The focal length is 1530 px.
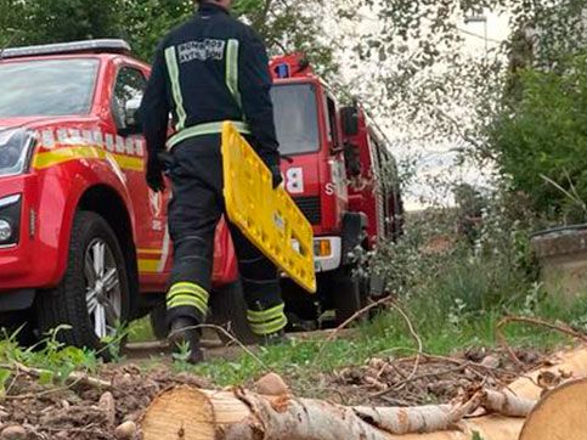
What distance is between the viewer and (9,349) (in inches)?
208

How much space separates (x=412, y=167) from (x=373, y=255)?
1.12 m

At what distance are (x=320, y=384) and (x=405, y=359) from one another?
87cm

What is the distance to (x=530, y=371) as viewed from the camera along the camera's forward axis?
5.71 meters

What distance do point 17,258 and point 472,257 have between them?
3.79m

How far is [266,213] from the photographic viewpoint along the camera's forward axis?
24.9ft

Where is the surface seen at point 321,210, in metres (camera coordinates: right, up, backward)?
(0.24, 0.08, -13.42)

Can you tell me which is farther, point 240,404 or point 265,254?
point 265,254

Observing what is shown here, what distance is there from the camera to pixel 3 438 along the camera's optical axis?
4.11m

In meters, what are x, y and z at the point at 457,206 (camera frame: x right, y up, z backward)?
(1.16, 0.10, -10.84)

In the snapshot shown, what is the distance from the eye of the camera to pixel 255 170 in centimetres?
745

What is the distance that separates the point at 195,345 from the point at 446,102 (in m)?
8.43

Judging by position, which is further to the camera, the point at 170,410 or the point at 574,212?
the point at 574,212

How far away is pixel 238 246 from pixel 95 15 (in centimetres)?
1720

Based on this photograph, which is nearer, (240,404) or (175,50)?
(240,404)

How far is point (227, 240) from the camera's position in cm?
964

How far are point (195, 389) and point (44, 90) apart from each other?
17.6 ft

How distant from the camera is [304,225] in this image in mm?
8341

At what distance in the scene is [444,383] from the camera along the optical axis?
222 inches

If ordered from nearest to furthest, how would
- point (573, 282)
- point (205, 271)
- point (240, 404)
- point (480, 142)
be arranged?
point (240, 404) < point (205, 271) < point (573, 282) < point (480, 142)

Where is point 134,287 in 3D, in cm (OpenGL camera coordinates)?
(-85, -36, -828)

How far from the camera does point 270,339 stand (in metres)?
7.76

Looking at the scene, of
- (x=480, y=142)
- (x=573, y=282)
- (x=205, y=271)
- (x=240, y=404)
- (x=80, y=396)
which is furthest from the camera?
(x=480, y=142)
